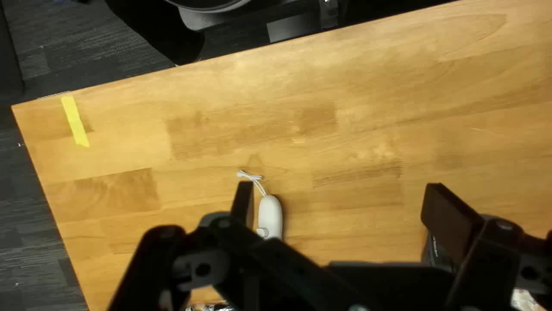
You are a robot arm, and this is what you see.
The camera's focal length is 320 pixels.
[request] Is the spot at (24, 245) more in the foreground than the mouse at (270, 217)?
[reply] No
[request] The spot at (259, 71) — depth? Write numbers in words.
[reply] Forty-seven centimetres
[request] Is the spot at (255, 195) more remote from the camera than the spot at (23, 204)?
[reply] No
